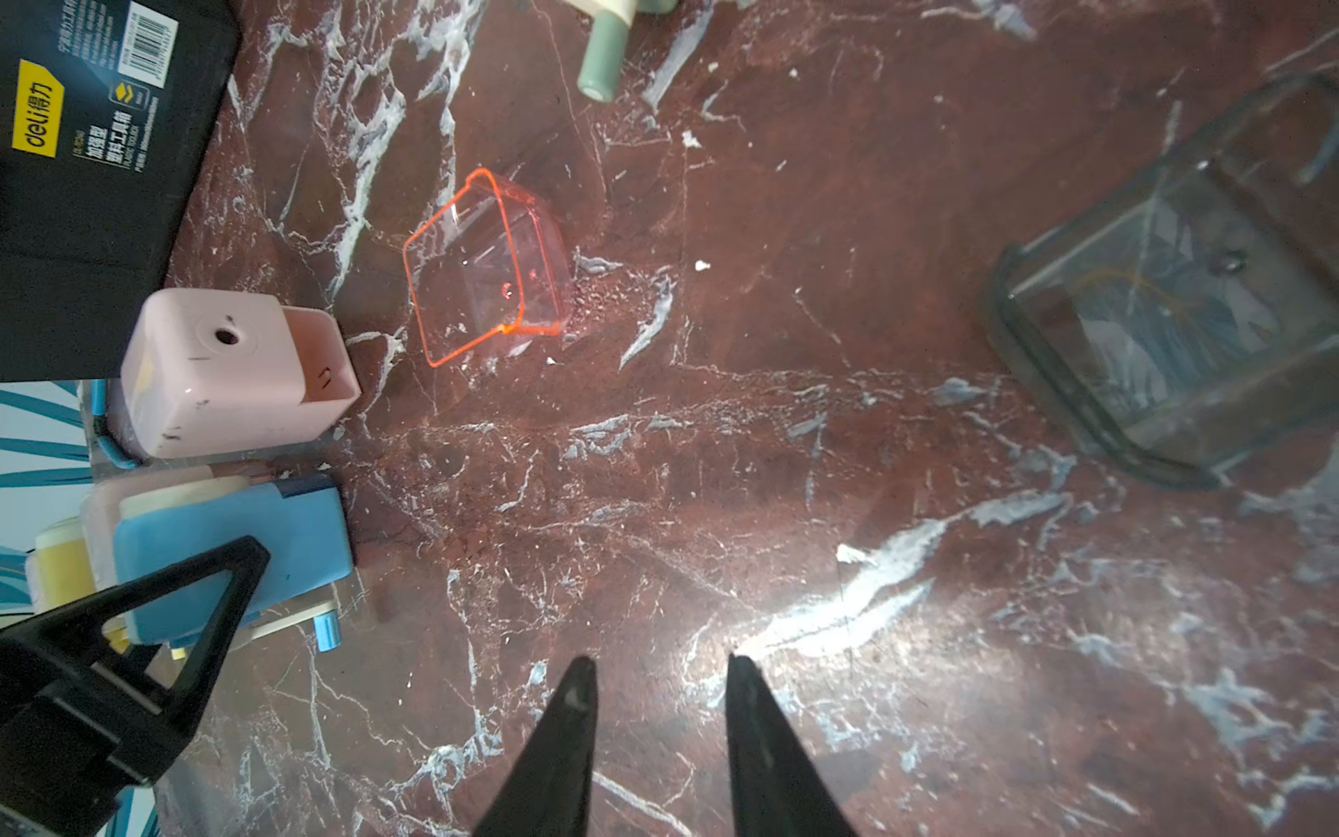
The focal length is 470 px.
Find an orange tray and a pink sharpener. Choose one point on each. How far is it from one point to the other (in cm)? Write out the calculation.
Orange tray: at (485, 267), depth: about 21.3 cm
Pink sharpener: at (225, 376), depth: about 20.4 cm
Gap in the image plane: about 12.0 cm
Depth gap = 21.3 - 20.4 = 0.9 cm
Total distance = sqrt(gap in the image plane^2 + depth gap^2) = sqrt(12.0^2 + 0.9^2) = 12.0 cm
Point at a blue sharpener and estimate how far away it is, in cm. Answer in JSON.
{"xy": [291, 536], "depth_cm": 25.4}
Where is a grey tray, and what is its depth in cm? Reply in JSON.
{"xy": [1189, 290], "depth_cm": 10.8}
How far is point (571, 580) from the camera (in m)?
0.202
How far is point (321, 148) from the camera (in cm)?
26.9
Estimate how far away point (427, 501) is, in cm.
24.5
